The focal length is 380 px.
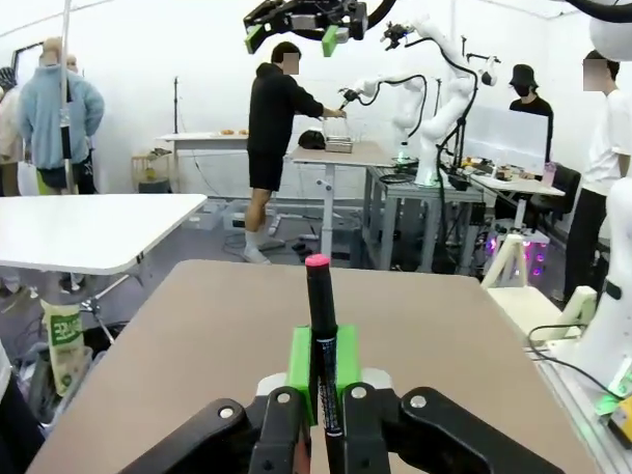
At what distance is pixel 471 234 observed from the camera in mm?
2357

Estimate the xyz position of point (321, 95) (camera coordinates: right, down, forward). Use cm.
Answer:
(4.8, -142.6, 362.7)

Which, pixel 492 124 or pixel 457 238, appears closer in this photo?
pixel 492 124

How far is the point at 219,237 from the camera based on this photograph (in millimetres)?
3532

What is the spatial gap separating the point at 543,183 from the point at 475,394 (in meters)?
2.31

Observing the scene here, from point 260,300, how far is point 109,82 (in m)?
4.11

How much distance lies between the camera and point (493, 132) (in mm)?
2271

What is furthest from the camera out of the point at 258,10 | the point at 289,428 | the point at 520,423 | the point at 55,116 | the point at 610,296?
the point at 55,116

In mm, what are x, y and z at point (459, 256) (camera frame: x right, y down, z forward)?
(961, 129, 2404)

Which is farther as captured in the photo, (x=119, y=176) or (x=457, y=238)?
(x=119, y=176)

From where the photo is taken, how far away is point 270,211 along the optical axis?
13.481 ft

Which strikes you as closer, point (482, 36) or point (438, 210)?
point (438, 210)

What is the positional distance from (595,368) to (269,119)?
217.1 centimetres

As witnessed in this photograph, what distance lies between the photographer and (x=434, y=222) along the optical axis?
88.65 inches

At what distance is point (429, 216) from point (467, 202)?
0.33 metres

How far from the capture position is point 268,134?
2.32 meters

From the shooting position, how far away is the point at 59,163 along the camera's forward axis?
6.896 feet

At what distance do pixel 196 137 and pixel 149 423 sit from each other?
339.6cm

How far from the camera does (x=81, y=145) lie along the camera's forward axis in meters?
2.10

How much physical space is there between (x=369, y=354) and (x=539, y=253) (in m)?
2.68

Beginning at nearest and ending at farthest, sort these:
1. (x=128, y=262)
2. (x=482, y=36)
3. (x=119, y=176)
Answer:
(x=128, y=262) < (x=482, y=36) < (x=119, y=176)

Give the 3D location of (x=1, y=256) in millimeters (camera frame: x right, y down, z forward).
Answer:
(-770, 41, 689)

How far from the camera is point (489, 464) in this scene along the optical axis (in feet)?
0.24
